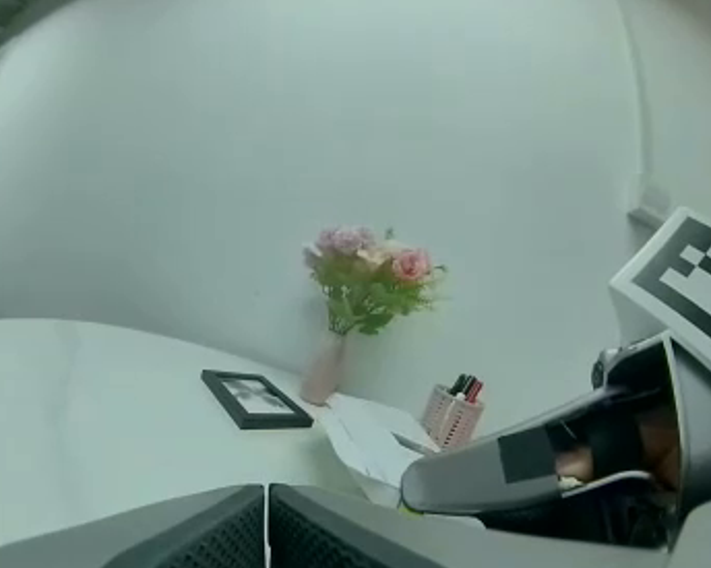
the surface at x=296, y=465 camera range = 291 mm
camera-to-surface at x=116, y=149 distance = 768 mm
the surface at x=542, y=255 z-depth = 628 mm
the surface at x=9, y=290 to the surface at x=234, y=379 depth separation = 313 mm
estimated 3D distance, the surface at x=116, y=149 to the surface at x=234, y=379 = 856 mm
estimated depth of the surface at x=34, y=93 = 893 mm
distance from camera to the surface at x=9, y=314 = 753 mm
